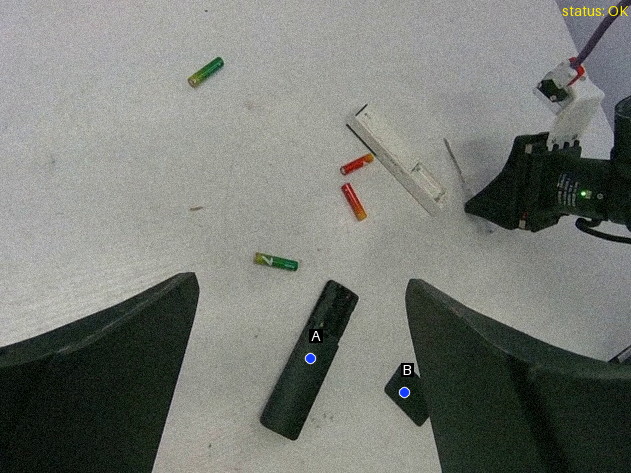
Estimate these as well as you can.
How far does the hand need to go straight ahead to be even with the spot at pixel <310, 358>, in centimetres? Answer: 6.3
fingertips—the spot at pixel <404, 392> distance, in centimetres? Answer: 30.4
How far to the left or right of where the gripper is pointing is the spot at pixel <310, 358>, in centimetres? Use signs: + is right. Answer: 0.1
